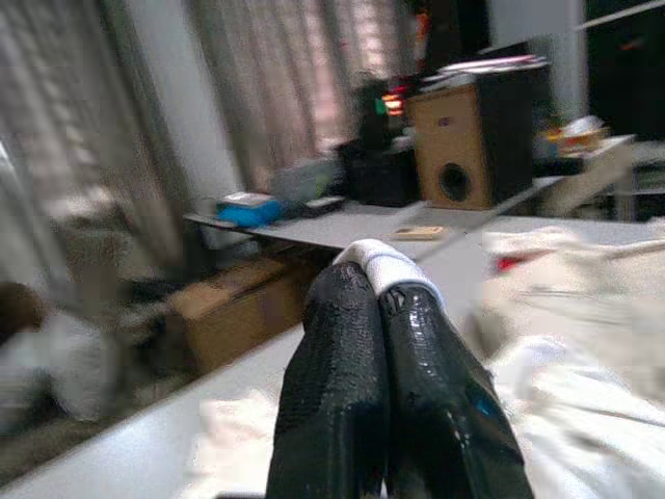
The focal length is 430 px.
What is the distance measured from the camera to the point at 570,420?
0.327 metres

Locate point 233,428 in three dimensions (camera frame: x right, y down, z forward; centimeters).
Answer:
(-13.3, 23.4, 54.6)

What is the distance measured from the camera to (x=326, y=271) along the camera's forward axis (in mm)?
91

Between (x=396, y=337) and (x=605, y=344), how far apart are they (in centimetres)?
45.0

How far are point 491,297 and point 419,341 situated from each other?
0.559 metres

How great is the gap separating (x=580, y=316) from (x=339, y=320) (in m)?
0.487

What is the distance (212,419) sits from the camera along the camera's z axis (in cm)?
58.6

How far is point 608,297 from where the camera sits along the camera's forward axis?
47.7 centimetres

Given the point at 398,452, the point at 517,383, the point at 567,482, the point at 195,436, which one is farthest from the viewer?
the point at 195,436

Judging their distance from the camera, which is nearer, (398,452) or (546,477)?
(398,452)

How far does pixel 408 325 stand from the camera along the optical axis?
0.228ft

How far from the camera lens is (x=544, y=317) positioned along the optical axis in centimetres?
48.4

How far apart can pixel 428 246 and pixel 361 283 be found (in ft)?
3.211

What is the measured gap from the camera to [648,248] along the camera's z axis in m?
0.543

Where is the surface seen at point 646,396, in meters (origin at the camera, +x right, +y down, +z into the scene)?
(0.249, 0.118, 0.334)

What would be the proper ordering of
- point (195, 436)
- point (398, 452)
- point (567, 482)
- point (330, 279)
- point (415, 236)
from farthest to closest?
point (415, 236)
point (195, 436)
point (567, 482)
point (330, 279)
point (398, 452)

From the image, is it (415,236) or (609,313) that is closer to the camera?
(609,313)

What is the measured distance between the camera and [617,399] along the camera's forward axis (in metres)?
0.330

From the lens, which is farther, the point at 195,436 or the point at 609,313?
the point at 195,436

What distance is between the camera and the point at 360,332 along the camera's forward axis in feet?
0.222

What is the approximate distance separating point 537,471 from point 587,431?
0.048 metres

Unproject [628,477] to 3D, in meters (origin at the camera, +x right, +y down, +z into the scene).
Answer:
(0.195, 0.152, 0.279)
